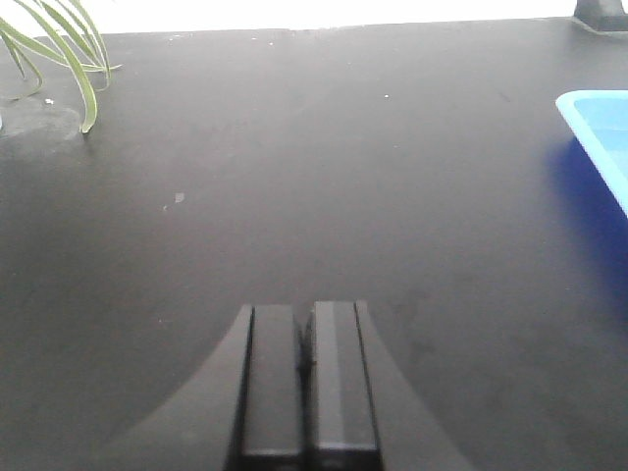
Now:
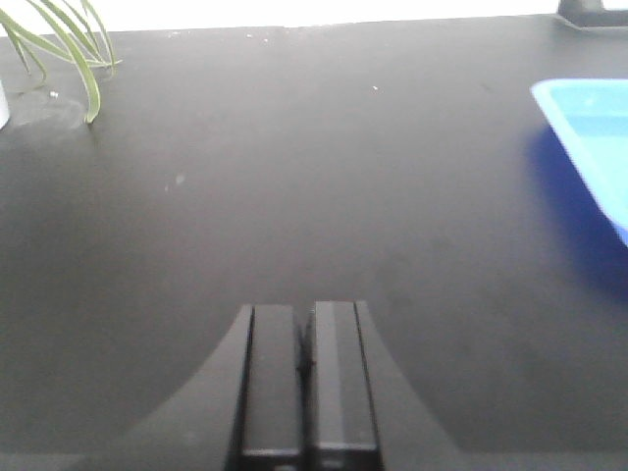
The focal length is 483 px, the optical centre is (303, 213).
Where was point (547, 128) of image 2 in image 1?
[573, 142]
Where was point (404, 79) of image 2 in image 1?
[416, 87]
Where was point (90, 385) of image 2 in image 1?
[79, 435]
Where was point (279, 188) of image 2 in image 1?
[286, 207]
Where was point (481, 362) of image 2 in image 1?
[513, 414]
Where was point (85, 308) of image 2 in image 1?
[76, 344]
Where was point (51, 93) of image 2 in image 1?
[46, 100]
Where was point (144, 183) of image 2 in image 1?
[143, 199]
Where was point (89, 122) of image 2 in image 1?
[85, 132]
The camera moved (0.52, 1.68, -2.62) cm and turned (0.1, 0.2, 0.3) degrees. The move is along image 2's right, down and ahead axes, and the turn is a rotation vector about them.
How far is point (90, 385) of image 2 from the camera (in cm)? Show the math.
Same point in image 1: (79, 435)
Lens distortion: small
With the camera's turn undone = (79, 435) rotated by (-0.1, -0.2, -0.3) degrees = (78, 438)
Parallax in y = 438 − 385 = 53 px
Pixels from centre = 438 − 213 = 225 px
Depth = (focal length × move down − pixels from centre × move ahead) / parallax = (483 × 1.68 − 225 × (-2.62)) / 53 = (811.44 − (-589.5)) / 53 = 1400.94 / 53 = 26.4 cm
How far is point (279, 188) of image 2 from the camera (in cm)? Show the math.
Same point in image 1: (286, 207)
Lens distortion: small
With the camera's turn undone = (286, 207) rotated by (-0.1, -0.2, -0.3) degrees = (284, 208)
Parallax in y = 208 − 188 = 20 px
Pixels from centre = 208 − 213 = -5 px
Depth = (focal length × move down − pixels from centre × move ahead) / parallax = (483 × 1.68 − (-5) × (-2.62)) / 20 = (811.44 − 13.1) / 20 = 798.34 / 20 = 39.9 cm
